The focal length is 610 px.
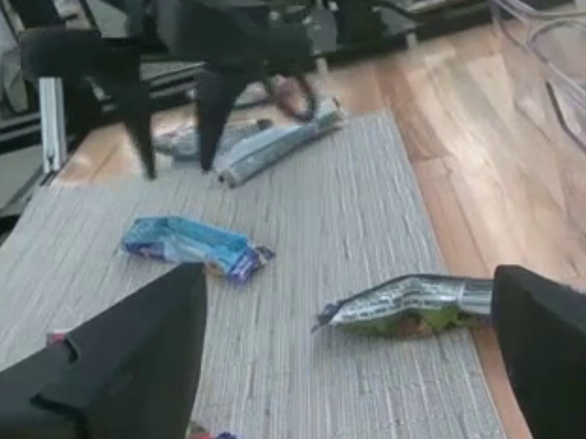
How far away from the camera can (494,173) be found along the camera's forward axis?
420 mm

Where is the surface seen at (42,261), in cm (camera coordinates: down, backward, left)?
(3.4, -49.9, 20.4)

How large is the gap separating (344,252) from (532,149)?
0.524 ft

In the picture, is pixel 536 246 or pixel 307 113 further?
pixel 307 113

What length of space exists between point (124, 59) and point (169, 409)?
31.7 centimetres

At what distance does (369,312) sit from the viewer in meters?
0.311

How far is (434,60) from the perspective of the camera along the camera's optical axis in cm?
63.3

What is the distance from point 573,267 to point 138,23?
28.7 centimetres

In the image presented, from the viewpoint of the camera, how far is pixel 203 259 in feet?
1.367

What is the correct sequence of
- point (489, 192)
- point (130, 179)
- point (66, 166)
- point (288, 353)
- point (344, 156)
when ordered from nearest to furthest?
point (288, 353) → point (489, 192) → point (344, 156) → point (130, 179) → point (66, 166)

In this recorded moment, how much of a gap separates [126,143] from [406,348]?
0.475 m

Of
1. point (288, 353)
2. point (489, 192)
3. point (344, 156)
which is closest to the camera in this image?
point (288, 353)

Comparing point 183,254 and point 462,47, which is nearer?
point 183,254

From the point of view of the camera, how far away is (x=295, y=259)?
40.3 cm

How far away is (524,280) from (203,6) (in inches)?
10.96

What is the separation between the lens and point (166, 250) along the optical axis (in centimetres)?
43.9

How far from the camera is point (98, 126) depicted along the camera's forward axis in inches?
30.15

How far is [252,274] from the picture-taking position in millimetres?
401

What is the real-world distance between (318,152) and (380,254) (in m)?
0.169

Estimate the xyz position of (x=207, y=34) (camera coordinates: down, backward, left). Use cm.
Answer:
(-10.5, -34.0, 4.8)

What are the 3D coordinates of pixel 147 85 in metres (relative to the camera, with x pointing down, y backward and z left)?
(-0.088, -0.396, 0.095)

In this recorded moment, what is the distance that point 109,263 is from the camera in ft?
1.534

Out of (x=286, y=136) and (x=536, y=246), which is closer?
(x=536, y=246)
